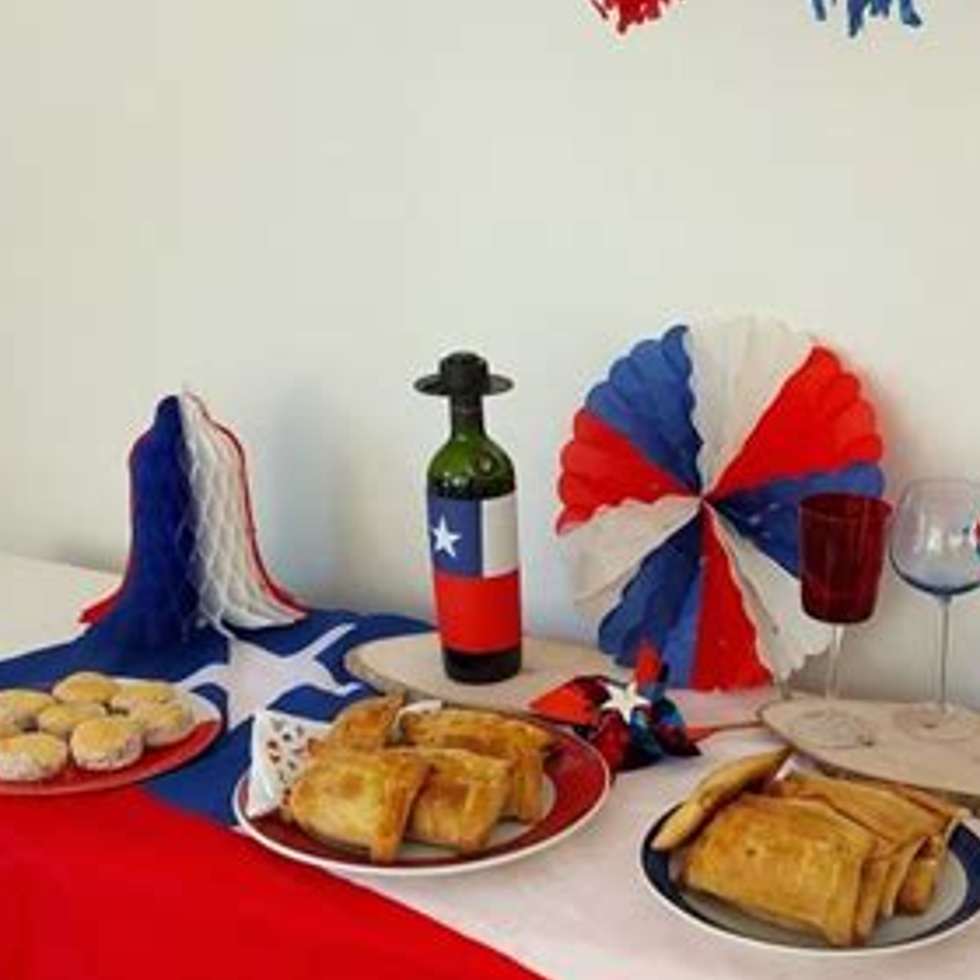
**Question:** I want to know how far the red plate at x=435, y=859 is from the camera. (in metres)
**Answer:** Approximately 1.227 m.

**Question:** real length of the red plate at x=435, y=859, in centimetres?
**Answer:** Approximately 22.2 cm.

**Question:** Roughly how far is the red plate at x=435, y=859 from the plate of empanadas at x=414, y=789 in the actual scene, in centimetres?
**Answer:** Approximately 4.5 cm.

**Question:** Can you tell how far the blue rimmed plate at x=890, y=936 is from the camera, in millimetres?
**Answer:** Approximately 1150 mm.

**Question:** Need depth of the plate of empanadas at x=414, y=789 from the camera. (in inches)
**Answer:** Approximately 48.7 in.

